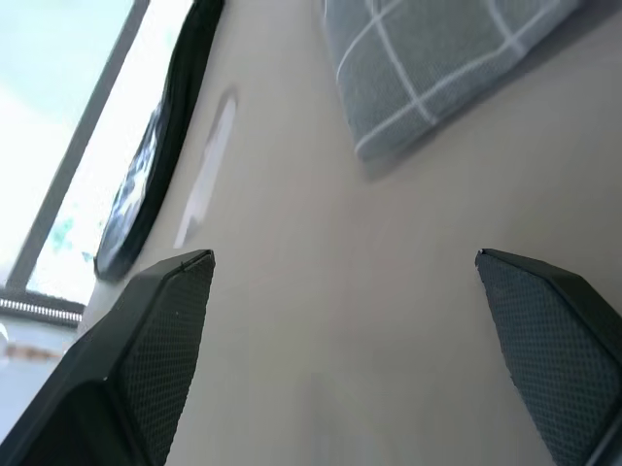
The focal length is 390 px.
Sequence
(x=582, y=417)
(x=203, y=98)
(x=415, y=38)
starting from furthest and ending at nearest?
(x=203, y=98)
(x=415, y=38)
(x=582, y=417)

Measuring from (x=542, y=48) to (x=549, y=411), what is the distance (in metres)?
0.095

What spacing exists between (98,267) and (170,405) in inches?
18.90

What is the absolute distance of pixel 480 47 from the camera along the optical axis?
0.120 meters

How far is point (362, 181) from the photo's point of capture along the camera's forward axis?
0.151 metres

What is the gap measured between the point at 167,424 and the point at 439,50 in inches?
5.37

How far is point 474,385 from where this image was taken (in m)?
0.092

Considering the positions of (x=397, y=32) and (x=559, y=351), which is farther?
(x=397, y=32)

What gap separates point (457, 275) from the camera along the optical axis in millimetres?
106

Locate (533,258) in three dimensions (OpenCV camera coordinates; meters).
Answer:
(0.054, 0.006, 0.094)

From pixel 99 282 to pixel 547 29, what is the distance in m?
0.569

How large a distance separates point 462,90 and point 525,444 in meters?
0.101

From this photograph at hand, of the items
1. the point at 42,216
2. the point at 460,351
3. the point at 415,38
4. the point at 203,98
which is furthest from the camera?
the point at 42,216

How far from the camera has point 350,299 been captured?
0.137 meters

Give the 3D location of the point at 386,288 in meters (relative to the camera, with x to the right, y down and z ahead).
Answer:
(0.024, 0.018, 0.125)

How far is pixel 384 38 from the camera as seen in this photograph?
0.490ft

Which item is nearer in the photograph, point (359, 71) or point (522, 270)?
point (522, 270)

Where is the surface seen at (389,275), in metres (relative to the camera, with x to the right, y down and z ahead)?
(0.025, 0.013, 0.126)

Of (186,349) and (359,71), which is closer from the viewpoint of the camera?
(186,349)

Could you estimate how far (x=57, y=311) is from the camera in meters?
0.758

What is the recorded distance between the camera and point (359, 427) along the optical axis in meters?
0.115

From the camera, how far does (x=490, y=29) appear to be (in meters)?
0.118
